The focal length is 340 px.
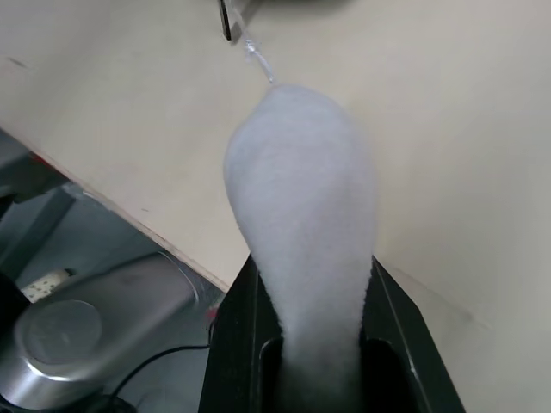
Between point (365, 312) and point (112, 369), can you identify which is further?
point (112, 369)

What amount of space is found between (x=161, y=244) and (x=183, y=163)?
0.03 metres

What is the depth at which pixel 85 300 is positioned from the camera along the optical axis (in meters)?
0.33

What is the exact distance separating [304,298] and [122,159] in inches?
4.05

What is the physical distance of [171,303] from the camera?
14.63 inches

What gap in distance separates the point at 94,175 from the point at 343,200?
10.7cm

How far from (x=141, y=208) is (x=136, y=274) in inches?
10.92

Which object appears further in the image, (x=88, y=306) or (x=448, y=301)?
(x=88, y=306)

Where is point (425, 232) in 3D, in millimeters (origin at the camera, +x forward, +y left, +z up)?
(104, -47, -8)

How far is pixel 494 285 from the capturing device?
103 millimetres

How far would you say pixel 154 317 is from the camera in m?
0.36

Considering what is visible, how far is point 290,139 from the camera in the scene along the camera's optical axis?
76 mm

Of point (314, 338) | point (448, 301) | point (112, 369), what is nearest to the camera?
point (314, 338)

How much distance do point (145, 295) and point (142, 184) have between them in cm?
26.9

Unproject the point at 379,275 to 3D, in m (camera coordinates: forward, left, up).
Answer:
(0.065, -0.020, -0.013)

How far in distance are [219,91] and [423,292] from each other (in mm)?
98

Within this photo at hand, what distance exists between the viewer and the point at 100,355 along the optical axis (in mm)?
311

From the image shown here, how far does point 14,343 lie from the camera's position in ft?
0.93

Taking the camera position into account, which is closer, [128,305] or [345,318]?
[345,318]

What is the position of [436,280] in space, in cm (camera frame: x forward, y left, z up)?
(10.3, -5.0, -2.3)

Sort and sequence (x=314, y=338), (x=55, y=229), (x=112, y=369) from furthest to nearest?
(x=55, y=229)
(x=112, y=369)
(x=314, y=338)

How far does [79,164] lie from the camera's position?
0.442 ft

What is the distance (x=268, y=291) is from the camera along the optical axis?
0.06 m
